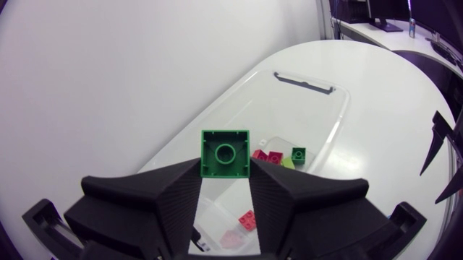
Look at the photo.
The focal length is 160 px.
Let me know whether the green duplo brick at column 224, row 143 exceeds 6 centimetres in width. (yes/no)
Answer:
No
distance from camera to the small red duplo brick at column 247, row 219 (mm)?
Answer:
About 257 millimetres
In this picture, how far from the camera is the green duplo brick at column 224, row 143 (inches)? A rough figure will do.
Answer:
About 4 inches
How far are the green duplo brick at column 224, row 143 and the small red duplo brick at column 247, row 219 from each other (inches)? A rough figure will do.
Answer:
About 9 inches
